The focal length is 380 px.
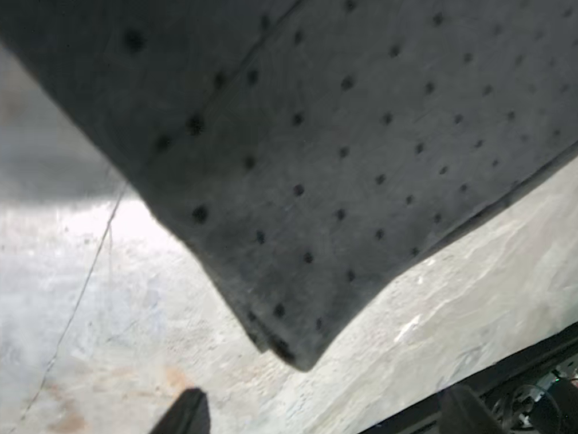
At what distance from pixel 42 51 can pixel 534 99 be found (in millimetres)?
194

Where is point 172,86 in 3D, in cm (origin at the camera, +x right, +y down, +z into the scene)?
(-3.3, -3.5, 11.1)

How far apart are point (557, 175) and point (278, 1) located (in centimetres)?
24.2

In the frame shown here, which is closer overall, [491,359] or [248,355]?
[248,355]

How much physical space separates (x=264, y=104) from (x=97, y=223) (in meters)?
0.065

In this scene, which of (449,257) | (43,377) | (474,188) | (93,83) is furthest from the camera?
(449,257)

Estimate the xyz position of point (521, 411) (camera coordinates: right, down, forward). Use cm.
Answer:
(24.6, 19.0, 40.1)

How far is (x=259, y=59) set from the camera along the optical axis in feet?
0.377

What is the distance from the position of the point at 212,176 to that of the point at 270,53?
0.041 m

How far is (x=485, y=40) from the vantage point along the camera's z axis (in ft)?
0.474

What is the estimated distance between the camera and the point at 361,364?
0.798ft

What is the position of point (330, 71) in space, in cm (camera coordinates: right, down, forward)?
(1.4, -4.6, 12.5)

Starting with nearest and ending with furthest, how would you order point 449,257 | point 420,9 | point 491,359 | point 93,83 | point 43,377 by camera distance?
point 93,83
point 420,9
point 43,377
point 449,257
point 491,359

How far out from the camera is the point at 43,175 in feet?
0.389

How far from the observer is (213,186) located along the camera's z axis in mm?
130

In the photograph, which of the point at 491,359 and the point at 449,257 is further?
the point at 491,359

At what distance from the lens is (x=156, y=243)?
144 millimetres

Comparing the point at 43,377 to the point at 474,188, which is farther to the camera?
the point at 474,188

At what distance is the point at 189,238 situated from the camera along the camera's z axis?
0.444ft

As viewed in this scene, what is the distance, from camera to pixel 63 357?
150 mm

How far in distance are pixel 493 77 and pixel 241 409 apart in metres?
0.193

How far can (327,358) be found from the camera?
22.4 centimetres

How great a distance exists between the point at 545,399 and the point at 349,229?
1.274ft
